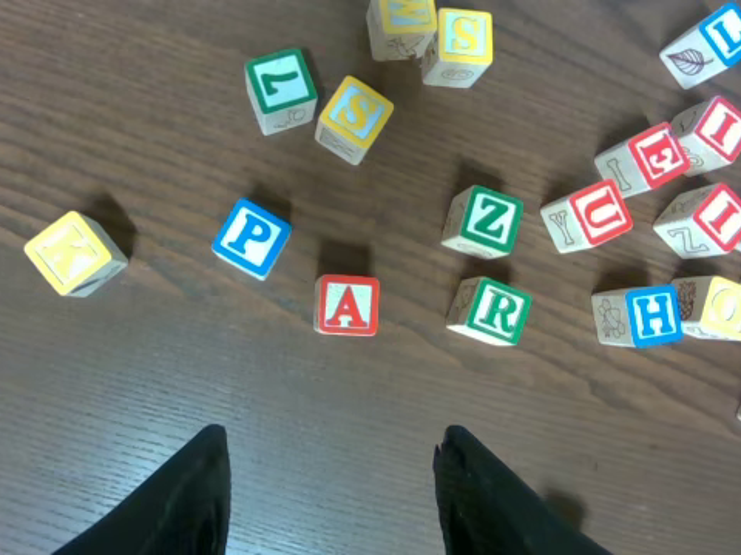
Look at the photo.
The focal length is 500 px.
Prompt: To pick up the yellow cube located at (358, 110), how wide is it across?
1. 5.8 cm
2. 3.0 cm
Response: 2

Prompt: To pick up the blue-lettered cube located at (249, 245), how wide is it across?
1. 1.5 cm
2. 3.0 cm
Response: 2

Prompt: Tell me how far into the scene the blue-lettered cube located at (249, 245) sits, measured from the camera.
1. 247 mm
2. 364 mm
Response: 1

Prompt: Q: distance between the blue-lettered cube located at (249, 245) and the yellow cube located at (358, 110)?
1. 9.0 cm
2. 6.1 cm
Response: 1

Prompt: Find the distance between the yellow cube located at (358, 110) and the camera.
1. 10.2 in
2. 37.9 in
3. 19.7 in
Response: 1

